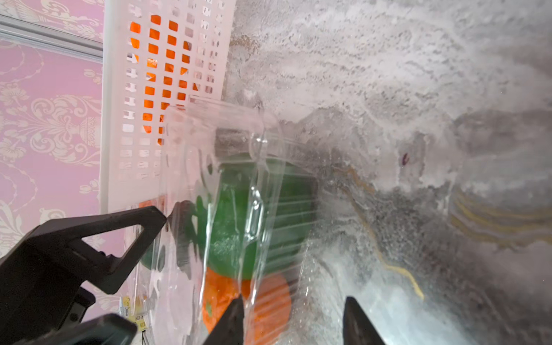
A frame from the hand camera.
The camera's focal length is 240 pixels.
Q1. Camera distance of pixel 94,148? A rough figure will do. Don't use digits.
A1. Sixty-nine centimetres.

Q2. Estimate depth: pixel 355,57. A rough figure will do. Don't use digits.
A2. Thirteen centimetres.

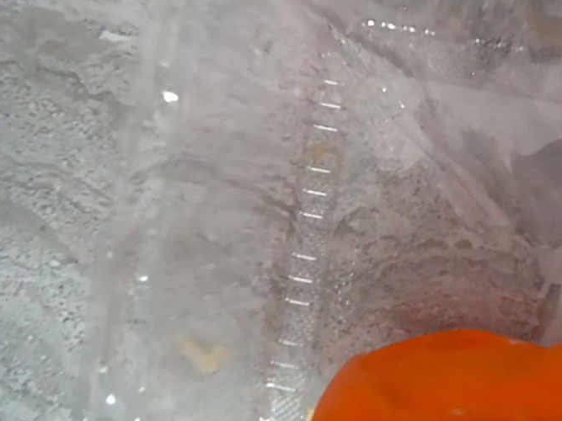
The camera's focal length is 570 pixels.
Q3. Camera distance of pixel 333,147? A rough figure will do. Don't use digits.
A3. Sixteen centimetres.

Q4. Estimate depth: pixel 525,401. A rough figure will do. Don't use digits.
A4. Ten centimetres.

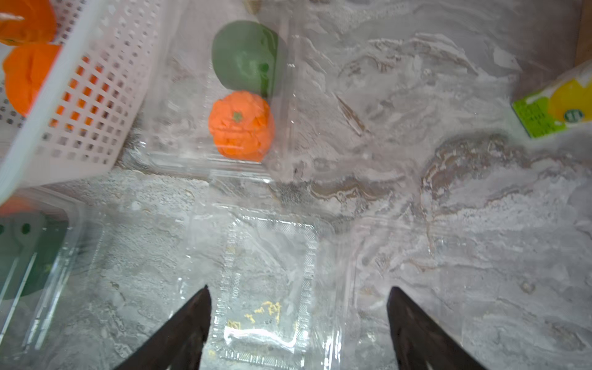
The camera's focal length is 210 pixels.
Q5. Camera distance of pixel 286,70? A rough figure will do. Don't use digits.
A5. Twenty-five centimetres.

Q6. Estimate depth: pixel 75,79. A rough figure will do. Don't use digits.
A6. Sixteen centimetres.

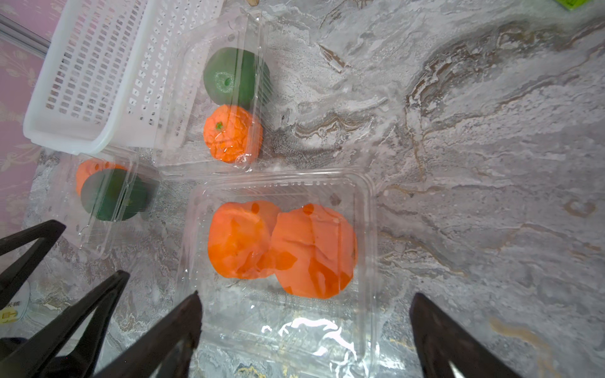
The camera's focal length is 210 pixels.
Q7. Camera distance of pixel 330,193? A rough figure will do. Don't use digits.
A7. Twenty-two centimetres.

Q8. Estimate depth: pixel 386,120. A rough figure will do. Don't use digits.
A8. Twenty-one centimetres.

